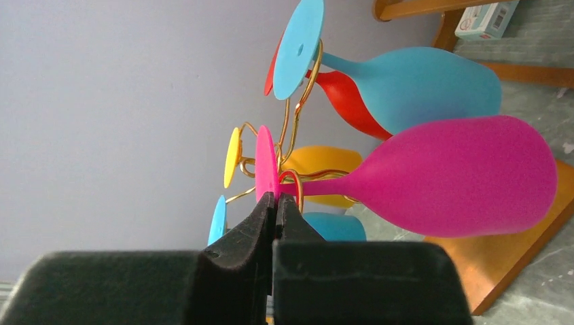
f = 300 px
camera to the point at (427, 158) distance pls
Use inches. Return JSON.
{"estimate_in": 6.5}
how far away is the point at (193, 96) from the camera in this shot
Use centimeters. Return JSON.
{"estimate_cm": 56.1}
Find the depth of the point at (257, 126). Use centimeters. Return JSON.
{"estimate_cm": 61.0}
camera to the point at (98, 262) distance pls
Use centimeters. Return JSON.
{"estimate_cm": 3.3}
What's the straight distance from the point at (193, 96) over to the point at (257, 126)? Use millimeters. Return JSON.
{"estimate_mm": 136}
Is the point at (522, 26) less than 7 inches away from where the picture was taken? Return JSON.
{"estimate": false}
